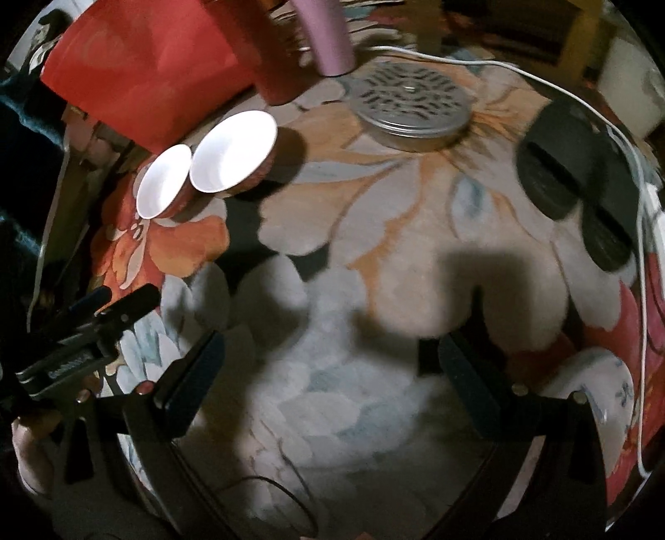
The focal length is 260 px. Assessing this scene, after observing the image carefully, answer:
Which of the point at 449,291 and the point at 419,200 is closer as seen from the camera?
the point at 449,291

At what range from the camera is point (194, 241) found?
288 mm

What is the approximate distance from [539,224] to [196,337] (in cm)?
39.5

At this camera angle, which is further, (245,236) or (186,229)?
(186,229)

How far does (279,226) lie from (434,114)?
20.1cm

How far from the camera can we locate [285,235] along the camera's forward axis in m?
0.26

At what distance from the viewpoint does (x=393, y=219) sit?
0.769 ft

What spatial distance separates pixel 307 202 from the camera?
26.1 centimetres

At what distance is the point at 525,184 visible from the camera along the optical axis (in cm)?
19.9

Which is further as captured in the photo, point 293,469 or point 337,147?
point 337,147

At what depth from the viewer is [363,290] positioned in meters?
0.23

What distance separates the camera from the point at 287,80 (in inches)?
11.04

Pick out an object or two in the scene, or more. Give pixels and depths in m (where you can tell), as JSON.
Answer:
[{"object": "perforated metal lid", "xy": [410, 104], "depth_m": 0.221}, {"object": "pink tumbler", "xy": [328, 37]}]

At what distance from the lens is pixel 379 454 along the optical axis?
0.18 m

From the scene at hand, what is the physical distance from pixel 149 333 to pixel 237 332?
0.15 metres

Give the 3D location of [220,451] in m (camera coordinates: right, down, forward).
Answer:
(-0.125, 0.217, 0.216)

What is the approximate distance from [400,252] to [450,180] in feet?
0.32

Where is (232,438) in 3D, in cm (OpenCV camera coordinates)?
(-10.5, 19.2, 21.8)
